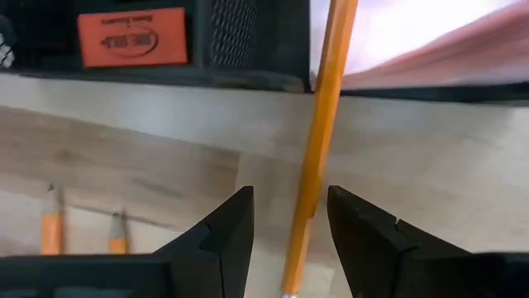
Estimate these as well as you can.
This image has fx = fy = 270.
(1) What is the remaining forward travel for the fingers to reach the yellow-orange pencil near (52, 208) in mm? Just the number.
Solution: 19
(2) How far does the yellow-orange pencil near (52, 208) sit to either side of the jaws in mm? Just the number. Use signs: + is right.
Solution: -120
(3) The yellow-orange pencil near (52, 208) relative to the end effector axis, up/down, as seen from the wrist camera in mm? Just the number. Count down as positive.
Solution: +19
